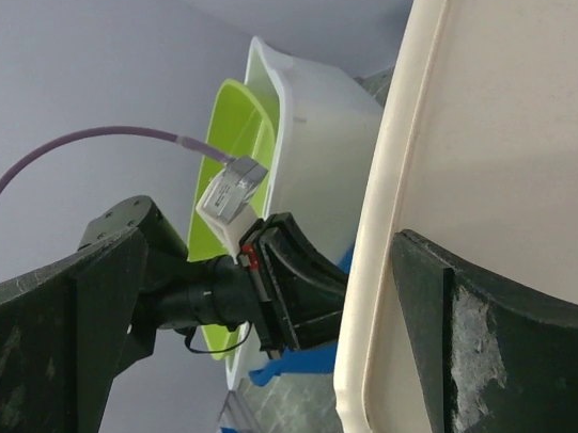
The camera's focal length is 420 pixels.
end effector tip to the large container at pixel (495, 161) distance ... 3.1 inches.
